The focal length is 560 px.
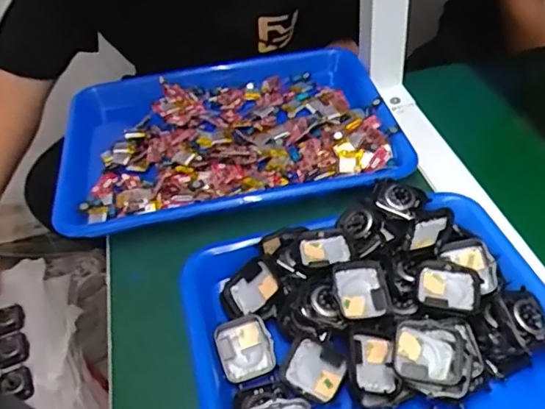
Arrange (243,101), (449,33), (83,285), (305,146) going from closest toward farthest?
(305,146) < (243,101) < (449,33) < (83,285)

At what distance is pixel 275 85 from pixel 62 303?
1.306ft

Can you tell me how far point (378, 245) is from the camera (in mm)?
423

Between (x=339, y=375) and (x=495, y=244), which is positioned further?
(x=495, y=244)

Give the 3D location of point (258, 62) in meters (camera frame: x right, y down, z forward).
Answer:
(-0.016, -0.170, 0.673)

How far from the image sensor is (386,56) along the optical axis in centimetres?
60.6

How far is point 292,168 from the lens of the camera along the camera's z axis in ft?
1.763

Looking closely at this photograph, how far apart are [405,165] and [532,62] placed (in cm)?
65.9

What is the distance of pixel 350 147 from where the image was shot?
1.740ft

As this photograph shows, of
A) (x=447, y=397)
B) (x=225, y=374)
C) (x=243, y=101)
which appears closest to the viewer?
(x=447, y=397)

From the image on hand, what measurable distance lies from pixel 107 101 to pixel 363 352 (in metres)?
0.441

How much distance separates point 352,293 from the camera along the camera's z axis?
394mm

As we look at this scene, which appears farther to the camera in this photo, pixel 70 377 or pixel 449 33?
pixel 449 33

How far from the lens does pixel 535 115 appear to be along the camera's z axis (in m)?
1.098

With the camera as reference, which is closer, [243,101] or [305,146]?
[305,146]

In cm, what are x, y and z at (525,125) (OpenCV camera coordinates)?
(50.9, -15.9, 112.3)

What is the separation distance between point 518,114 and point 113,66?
785mm

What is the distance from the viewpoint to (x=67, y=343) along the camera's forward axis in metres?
0.679

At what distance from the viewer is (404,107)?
60.9 centimetres

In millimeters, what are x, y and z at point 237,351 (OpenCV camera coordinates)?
(-25, 104, 396)

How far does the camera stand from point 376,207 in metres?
0.457

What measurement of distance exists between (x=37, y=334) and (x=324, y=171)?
0.418 metres

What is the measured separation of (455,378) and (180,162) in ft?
1.055
